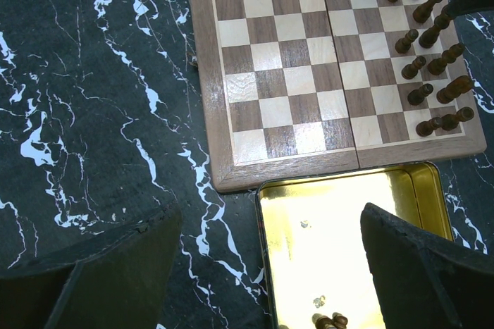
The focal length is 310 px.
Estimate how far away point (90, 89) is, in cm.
31.8
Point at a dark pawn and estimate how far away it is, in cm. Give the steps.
Location: (418, 95)
Endpoints: (410, 103), (429, 84)
Apparent size = sqrt((429 - 410)**2 + (103 - 84)**2) = 27 px
Actual size ~ 2.6 cm
Distance = focal length * actual size / apparent size = 310 * 2.6 / 27 = 29.9 cm
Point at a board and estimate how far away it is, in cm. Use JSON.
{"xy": [310, 114], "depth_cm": 30.6}
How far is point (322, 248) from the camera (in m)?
0.306
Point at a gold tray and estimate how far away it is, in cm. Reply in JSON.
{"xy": [318, 277], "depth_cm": 30.1}
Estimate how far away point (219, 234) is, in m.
0.304
